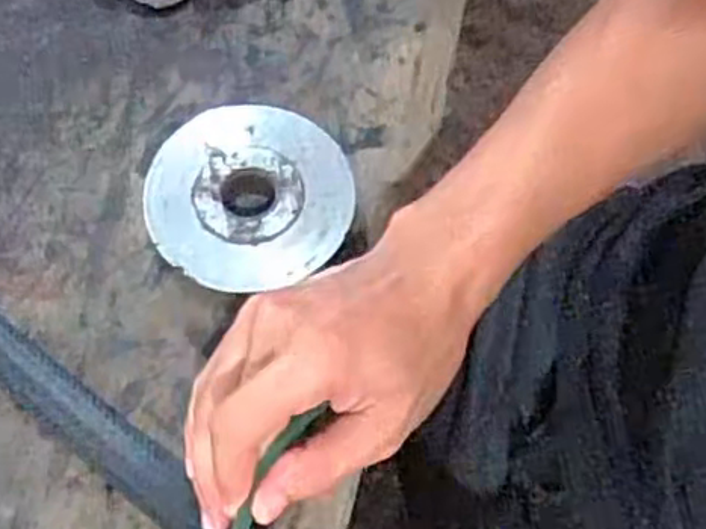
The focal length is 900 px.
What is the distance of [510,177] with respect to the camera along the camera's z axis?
364 millimetres

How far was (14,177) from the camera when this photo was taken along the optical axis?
431 mm

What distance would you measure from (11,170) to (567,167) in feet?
0.867

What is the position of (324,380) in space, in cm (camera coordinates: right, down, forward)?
(-1.1, 3.9, 31.3)

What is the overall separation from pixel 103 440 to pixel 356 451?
0.385ft

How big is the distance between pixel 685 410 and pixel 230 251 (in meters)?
0.206

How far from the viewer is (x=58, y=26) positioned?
18.35 inches

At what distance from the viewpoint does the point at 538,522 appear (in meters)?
0.475

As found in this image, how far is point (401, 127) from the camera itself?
18.16 inches

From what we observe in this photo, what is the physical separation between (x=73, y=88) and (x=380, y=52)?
0.163m

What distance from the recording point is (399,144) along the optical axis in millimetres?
457

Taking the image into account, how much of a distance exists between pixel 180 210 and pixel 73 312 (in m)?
0.068

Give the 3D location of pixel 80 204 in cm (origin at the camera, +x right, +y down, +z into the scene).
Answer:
(-13.4, -2.9, 42.6)

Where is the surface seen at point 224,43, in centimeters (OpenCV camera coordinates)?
(-6.9, -11.9, 46.7)

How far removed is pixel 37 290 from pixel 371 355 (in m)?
0.177

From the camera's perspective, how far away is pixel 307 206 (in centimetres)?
40.5

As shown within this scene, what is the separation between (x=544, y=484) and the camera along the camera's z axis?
18.57 inches

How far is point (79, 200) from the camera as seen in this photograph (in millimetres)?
428
